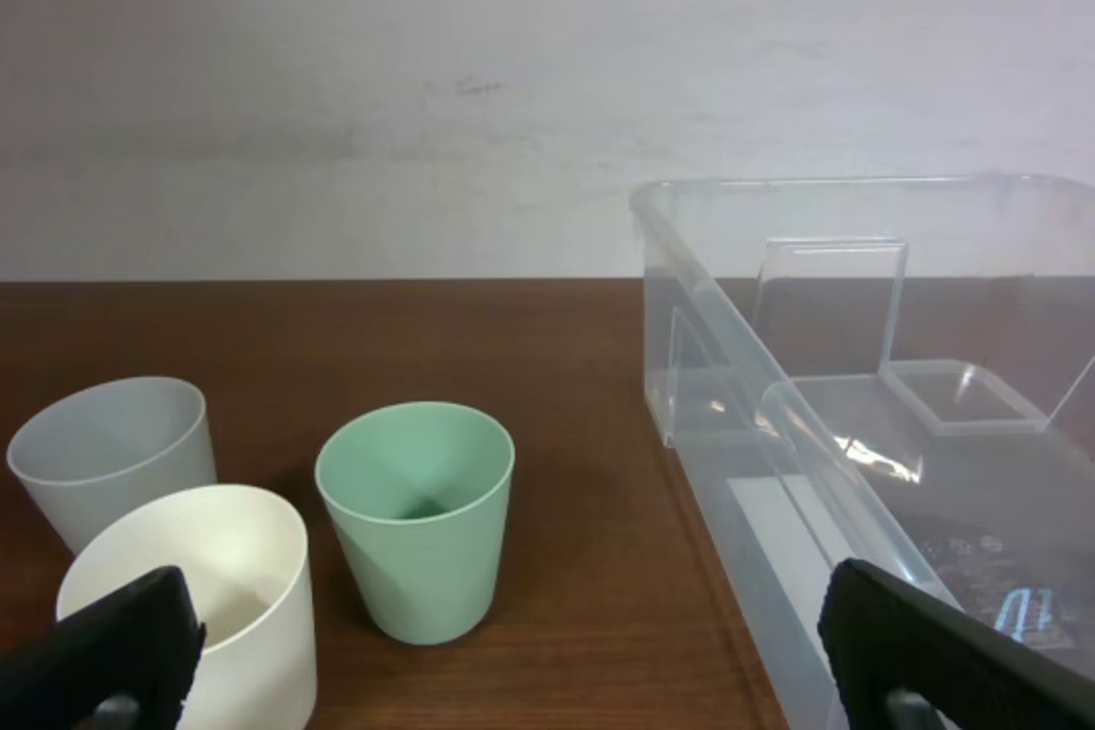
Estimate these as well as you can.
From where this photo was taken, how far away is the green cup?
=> ~0.304 m
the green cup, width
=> ~0.067 m
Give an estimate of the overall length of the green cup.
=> ~0.101 m
